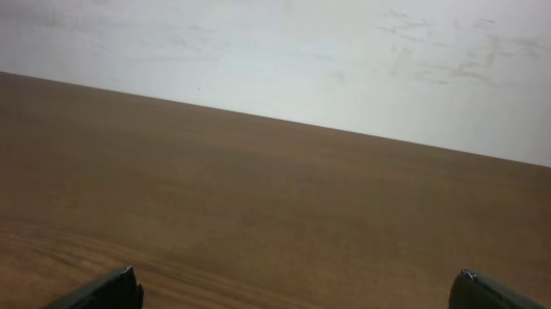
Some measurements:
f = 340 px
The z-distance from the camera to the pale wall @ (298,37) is 582 mm.
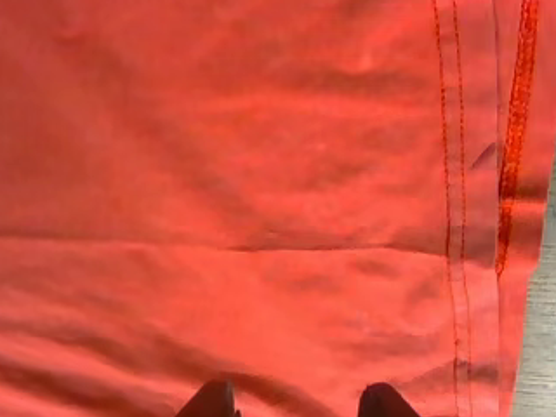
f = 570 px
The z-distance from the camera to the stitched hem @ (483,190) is 217 mm.
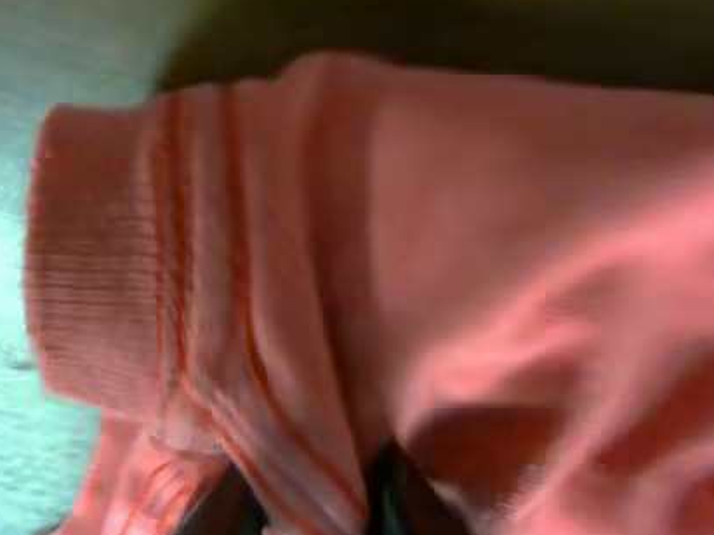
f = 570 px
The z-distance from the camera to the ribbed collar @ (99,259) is 81 mm.
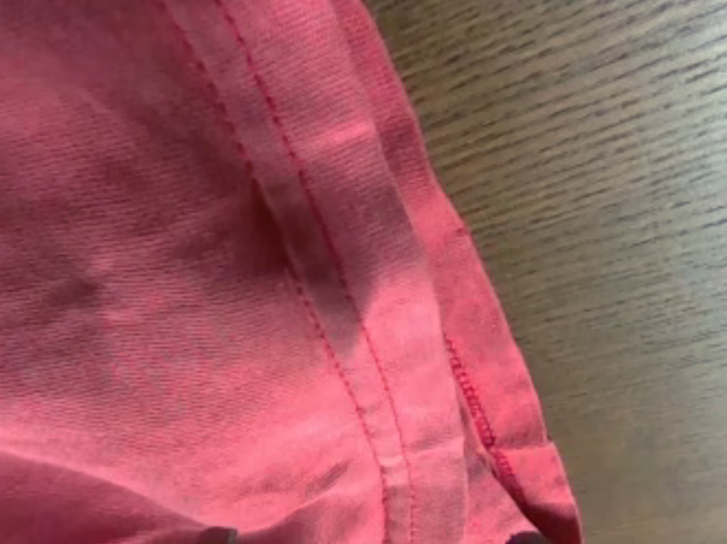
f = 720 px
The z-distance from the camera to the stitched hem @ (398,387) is 123 mm.
